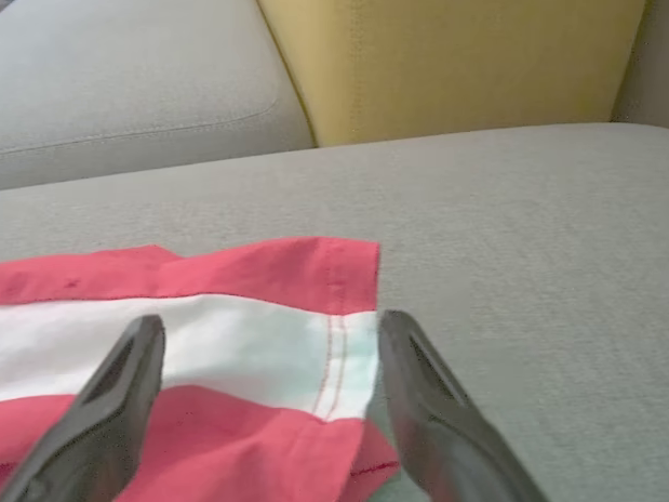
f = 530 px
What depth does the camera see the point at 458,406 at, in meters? Around 0.084 m.
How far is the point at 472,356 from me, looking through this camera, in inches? Roughly 9.2 in.
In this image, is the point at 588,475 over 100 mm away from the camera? yes
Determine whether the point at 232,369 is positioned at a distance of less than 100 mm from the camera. no
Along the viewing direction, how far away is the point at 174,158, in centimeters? The camera is 57.0 cm from the point at 174,158.
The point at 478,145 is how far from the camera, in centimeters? Close to 42.7 cm.
